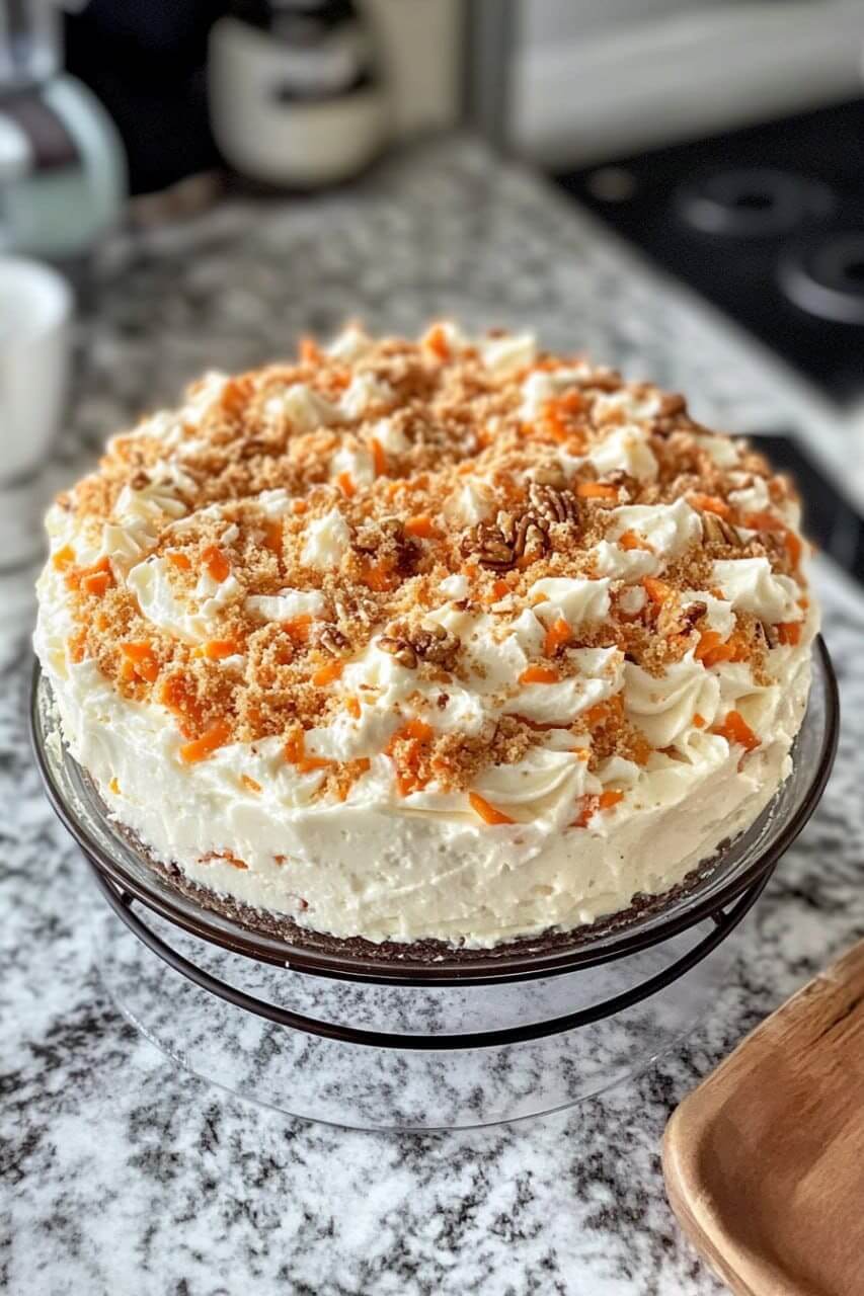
Quick one: is the round cake seen at (430, 640) under 60 centimetres wide? Answer yes or no.
Answer: Yes.
depth from camera for the round cake seen at (430, 640)
Answer: Its depth is about 69.4 centimetres.
